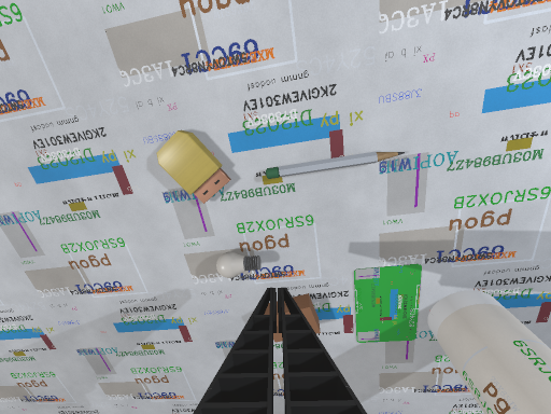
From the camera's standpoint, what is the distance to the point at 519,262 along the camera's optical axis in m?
0.181

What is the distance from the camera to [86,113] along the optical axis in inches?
6.39

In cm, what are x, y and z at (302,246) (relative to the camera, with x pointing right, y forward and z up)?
(2.3, 18.9, -3.2)

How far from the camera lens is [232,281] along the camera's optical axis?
0.682ft

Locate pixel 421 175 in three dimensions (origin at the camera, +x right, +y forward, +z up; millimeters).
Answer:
(103, 162, 22)

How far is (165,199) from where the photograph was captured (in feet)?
0.600

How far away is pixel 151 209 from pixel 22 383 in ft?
1.071

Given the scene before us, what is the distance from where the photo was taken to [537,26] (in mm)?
128

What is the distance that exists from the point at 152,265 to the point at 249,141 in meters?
0.143

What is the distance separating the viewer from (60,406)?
0.304 meters

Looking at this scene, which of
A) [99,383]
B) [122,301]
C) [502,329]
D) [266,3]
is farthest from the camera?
[99,383]

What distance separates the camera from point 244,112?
6.10 inches

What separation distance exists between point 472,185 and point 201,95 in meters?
0.197

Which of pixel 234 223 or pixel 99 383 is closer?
pixel 234 223

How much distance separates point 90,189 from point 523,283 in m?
0.358

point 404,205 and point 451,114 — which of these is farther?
point 404,205

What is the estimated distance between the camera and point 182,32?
0.141 m
